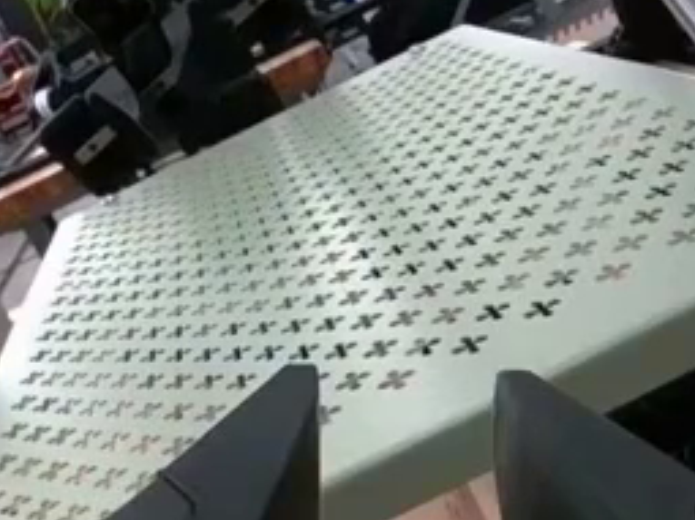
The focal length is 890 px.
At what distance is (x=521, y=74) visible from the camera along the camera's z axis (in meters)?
0.33

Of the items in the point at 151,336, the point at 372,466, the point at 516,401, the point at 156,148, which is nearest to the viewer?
the point at 516,401

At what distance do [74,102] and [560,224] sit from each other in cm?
41.6

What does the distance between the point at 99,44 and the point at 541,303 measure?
1.497 feet

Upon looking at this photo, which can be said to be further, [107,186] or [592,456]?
[107,186]

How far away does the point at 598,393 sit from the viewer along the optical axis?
0.17 meters

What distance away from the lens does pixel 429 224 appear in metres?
0.25

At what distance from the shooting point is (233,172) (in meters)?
0.37

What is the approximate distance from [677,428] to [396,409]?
0.21m

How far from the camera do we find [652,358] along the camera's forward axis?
0.17m

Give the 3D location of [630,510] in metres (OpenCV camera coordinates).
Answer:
(0.023, 0.020, 0.071)

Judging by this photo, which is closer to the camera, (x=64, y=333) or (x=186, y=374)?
(x=186, y=374)

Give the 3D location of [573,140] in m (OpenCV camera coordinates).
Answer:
(0.066, -0.035, 0.260)

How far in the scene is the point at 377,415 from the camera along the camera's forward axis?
7.06 inches

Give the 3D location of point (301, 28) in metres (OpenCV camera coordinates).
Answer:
(-0.030, -0.152, 0.579)

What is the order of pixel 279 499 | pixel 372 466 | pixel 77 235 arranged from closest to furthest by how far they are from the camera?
pixel 279 499 → pixel 372 466 → pixel 77 235

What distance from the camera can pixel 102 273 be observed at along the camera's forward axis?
12.75 inches

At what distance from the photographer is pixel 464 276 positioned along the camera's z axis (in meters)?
0.22

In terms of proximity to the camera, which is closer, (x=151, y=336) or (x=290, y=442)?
(x=290, y=442)

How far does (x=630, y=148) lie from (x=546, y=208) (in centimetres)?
3.1

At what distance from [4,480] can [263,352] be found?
0.07 m

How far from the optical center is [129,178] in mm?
581
